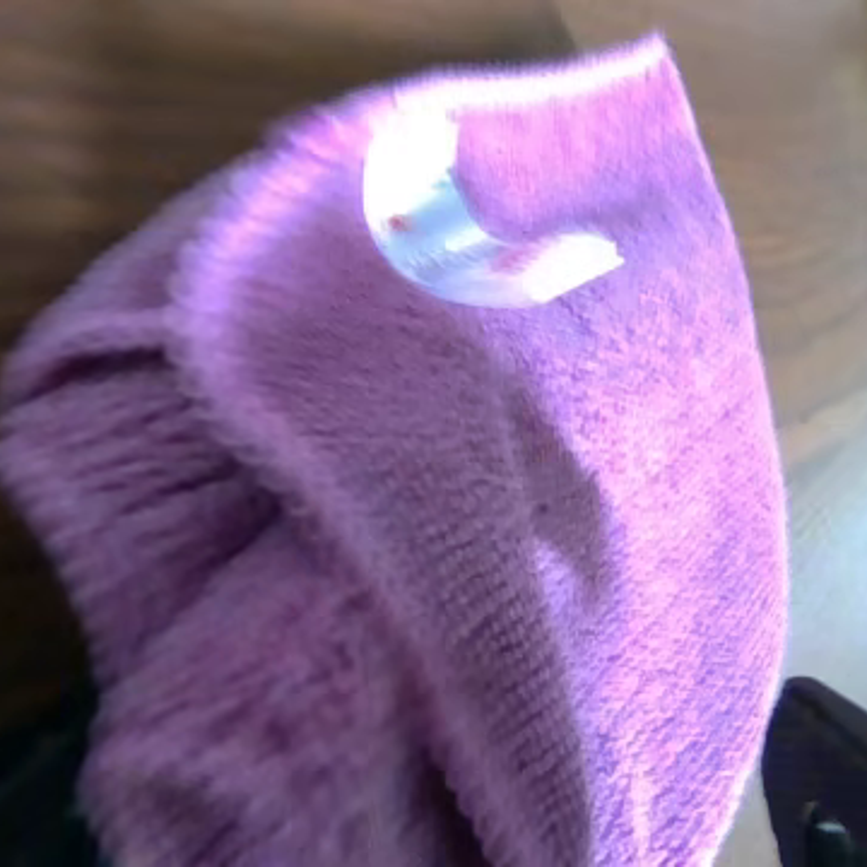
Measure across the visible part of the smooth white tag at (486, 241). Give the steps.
True size: about 2.9 cm
Endpoints: (369, 155), (557, 294)
Size in pixels = sqrt((557 - 369)^2 + (294 - 155)^2) = 234 px
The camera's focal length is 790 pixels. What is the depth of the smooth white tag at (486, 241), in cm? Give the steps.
Depth = focal length * true size / size in pixels = 790 * 2.9 / 234 = 9.8 cm
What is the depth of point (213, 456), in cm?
7.3
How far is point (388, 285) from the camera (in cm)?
8.6
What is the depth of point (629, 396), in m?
0.115
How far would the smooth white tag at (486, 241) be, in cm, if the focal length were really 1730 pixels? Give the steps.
Depth = focal length * true size / size in pixels = 1730 * 2.9 / 234 = 21.4 cm
